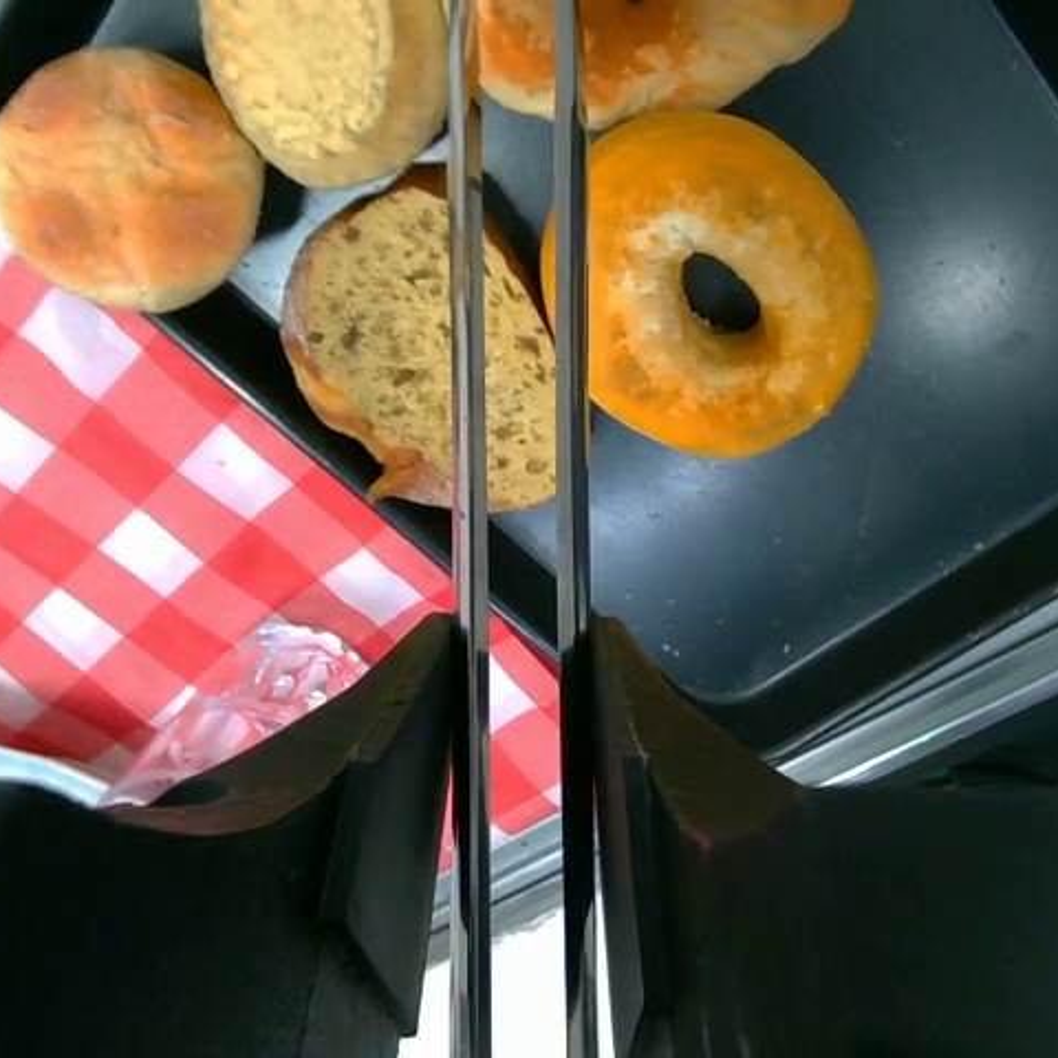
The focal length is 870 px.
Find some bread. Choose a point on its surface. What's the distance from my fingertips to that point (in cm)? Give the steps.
Where the fingertips would meet: pixel (523, 634), depth ≈ 14.9 cm
Bread: pixel (124, 170), depth ≈ 22.0 cm
Forward = object depth − fingertip depth = 22.0 − 14.9 = 7.1 cm
Right of the fingertips ≈ -10.5 cm
Down from the fingertips ≈ -10.9 cm
Distance = √(forward² + right² + down²) = √(7.1² + (-10.5)² + (-10.9)²) = 16.7 cm
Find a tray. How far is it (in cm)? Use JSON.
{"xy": [1039, 413], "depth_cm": 27.3}
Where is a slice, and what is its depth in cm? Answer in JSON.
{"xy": [333, 87], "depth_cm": 21.5}
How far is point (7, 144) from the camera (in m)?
0.218
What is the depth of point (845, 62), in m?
0.231
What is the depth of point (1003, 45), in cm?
22.6
